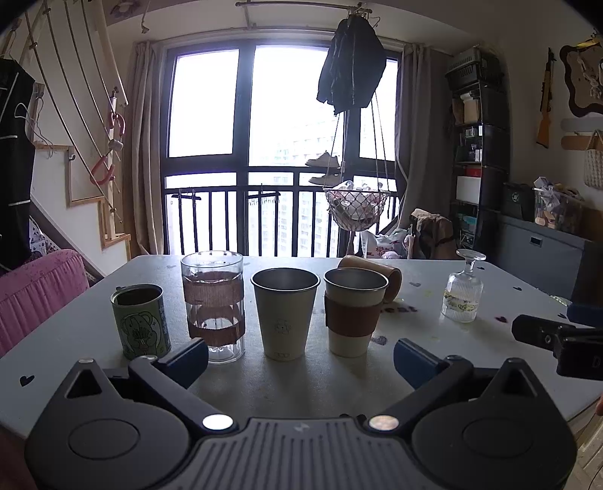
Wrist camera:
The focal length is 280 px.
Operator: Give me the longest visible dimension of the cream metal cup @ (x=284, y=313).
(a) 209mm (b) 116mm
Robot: b
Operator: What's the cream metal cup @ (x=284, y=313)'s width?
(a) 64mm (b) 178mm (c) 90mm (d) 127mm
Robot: a
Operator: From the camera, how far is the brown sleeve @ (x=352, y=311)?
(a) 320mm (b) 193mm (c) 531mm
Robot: a
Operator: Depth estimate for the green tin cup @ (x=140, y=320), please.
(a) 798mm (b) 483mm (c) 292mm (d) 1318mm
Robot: c
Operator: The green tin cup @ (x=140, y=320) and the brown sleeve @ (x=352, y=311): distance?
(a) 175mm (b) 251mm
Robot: b
